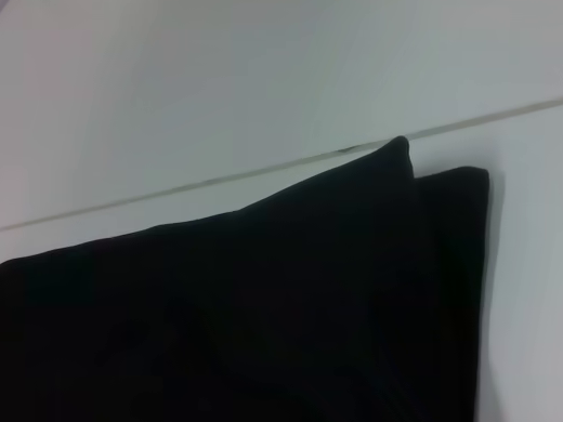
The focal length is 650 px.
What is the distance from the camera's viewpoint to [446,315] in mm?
300

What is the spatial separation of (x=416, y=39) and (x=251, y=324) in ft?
0.765

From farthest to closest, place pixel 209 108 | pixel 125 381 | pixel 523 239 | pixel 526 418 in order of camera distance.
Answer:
1. pixel 209 108
2. pixel 125 381
3. pixel 523 239
4. pixel 526 418

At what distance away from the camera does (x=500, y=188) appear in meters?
0.336

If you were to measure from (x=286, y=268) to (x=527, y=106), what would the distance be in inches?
6.35

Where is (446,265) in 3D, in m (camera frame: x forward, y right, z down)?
(0.318, 0.081, 0.027)

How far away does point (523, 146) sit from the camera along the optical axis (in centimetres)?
34.5

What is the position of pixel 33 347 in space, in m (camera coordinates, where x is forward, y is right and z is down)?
(0.452, -0.167, 0.092)

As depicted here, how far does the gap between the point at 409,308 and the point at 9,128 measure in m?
0.586

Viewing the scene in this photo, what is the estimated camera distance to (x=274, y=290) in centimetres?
35.7

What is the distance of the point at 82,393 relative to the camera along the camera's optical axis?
0.398m

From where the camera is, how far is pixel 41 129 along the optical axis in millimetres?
701

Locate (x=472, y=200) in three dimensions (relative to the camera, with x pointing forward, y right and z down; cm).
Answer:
(33.3, 9.8, -0.5)

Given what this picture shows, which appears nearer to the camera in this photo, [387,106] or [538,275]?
[538,275]

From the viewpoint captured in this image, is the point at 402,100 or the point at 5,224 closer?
the point at 402,100

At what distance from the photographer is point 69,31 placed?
0.845 m

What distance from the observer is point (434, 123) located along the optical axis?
0.393 m

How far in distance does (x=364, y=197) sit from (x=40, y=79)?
560 millimetres

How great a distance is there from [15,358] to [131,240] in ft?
0.362

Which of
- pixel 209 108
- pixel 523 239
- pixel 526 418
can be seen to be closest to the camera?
pixel 526 418

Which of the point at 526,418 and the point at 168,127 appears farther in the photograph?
the point at 168,127

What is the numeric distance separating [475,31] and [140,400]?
307 millimetres

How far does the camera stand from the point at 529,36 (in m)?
0.396
